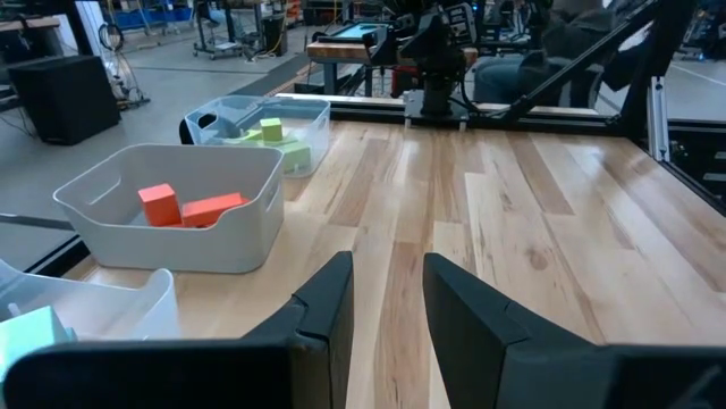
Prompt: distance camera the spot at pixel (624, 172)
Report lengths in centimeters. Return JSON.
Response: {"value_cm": 55.9}

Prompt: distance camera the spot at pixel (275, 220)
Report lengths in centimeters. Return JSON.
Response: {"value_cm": 40.1}

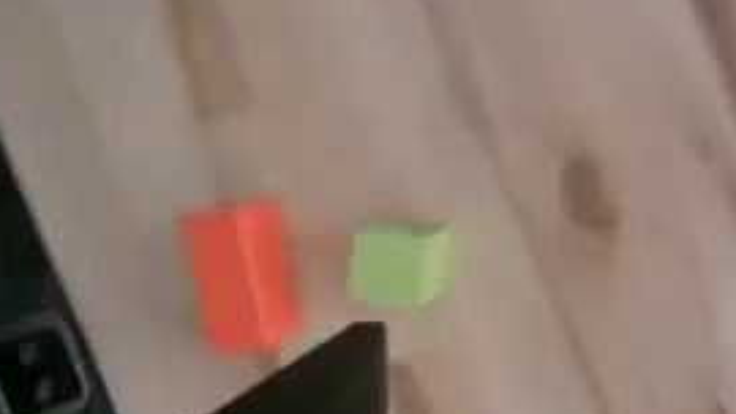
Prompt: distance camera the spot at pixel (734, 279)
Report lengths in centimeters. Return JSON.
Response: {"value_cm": 32.6}

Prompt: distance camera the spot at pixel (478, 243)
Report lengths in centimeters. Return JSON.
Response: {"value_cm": 36.7}

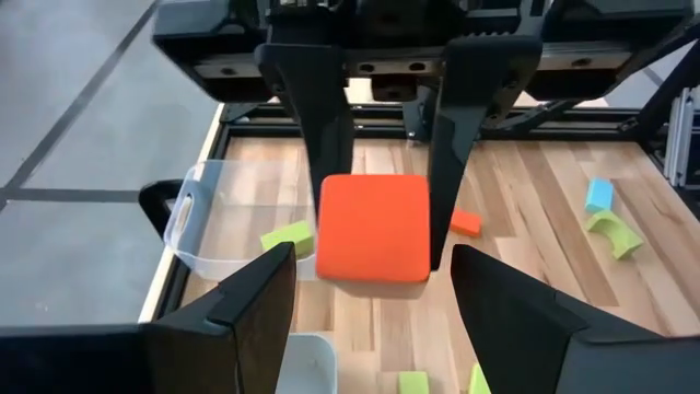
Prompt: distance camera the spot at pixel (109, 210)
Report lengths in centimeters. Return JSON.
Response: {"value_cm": 155.5}

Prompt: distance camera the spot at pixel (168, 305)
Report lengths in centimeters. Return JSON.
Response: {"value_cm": 41.1}

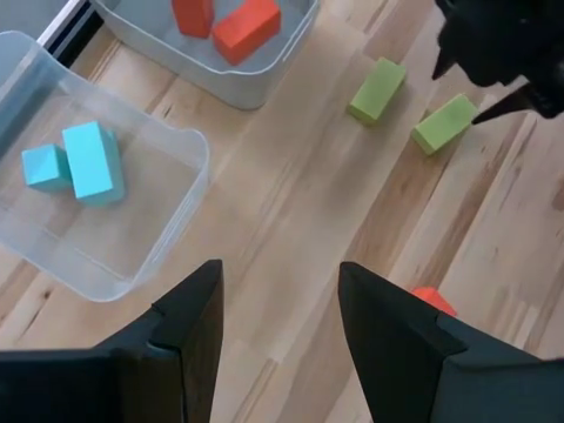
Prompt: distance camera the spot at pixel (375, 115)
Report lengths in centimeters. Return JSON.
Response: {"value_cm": 35.4}

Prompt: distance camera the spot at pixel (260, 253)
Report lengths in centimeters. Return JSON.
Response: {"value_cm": 33.4}

